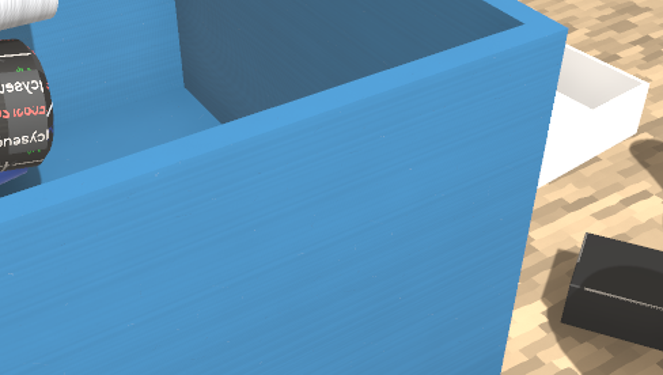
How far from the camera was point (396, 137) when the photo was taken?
36.0 cm

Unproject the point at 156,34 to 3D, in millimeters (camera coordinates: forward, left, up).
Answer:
(726, 140, 123)

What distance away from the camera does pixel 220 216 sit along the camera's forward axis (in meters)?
0.328

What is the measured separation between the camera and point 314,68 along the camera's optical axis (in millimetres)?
560

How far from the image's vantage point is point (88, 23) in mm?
688

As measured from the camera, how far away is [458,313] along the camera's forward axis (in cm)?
45.5

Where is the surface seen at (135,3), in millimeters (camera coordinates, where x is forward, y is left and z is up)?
(702, 152, 142)

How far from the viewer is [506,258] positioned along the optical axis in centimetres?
45.3

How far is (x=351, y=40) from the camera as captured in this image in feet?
1.680

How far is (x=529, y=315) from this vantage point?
0.557 meters

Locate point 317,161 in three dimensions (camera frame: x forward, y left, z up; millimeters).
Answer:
(341, 5, 10)

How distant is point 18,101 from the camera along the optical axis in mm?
542
